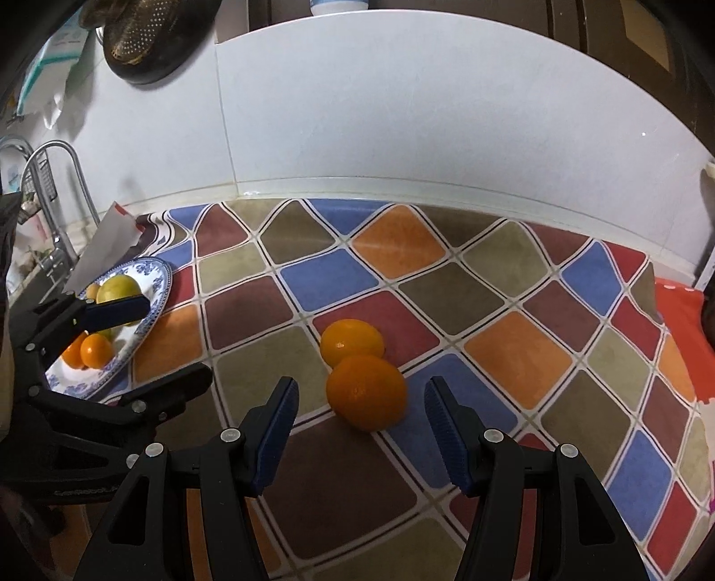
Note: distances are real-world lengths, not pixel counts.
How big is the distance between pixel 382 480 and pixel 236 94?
36.2 cm

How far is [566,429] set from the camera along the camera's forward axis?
126mm

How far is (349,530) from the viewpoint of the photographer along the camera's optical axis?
10.1 cm

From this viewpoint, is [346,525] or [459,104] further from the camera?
[459,104]

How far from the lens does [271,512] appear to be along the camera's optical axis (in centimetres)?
10.6

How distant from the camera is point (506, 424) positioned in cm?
13.7

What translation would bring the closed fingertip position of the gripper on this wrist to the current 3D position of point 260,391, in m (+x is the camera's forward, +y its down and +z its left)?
(0.030, 0.016, 0.065)

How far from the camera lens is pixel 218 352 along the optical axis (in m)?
0.181

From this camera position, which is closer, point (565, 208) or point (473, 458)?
point (473, 458)

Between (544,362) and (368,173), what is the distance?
237mm

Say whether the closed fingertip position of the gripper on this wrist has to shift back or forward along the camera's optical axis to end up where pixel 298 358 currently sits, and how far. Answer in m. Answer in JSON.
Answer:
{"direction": "forward", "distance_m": 0.049}

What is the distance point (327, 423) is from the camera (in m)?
0.145

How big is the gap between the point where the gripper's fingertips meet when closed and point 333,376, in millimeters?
16

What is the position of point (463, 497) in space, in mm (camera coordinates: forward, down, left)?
(109, 97, -52)

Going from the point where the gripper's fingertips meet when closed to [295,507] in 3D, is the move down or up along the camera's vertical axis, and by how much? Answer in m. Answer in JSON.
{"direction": "down", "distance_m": 0.064}

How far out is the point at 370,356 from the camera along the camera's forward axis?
0.445 feet

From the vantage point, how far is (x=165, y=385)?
0.099m

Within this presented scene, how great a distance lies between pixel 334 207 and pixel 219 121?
0.595ft

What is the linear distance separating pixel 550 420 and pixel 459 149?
0.795ft

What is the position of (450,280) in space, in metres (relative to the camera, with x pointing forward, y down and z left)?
(0.234, -0.023, -0.078)

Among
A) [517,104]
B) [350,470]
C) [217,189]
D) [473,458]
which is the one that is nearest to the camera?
[473,458]

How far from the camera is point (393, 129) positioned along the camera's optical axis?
0.223 meters

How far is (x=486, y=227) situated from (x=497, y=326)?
0.098 metres

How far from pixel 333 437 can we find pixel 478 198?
0.819 ft

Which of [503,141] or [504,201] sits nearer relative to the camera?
[503,141]

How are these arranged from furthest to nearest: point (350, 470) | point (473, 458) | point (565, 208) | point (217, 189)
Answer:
point (217, 189) > point (565, 208) > point (350, 470) > point (473, 458)

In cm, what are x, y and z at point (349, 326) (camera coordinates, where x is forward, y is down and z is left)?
(16.1, 1.1, 0.7)
